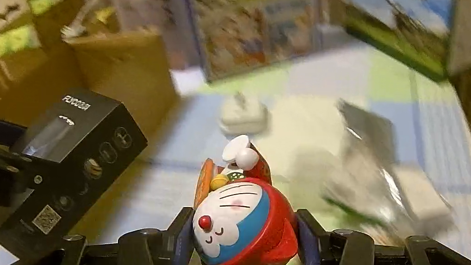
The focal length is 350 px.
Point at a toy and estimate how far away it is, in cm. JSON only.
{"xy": [244, 223], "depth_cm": 11.5}
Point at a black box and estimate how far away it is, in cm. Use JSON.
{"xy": [89, 134], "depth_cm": 20.8}
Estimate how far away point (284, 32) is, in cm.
59.5
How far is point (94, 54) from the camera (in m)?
0.57
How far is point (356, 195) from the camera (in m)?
0.33
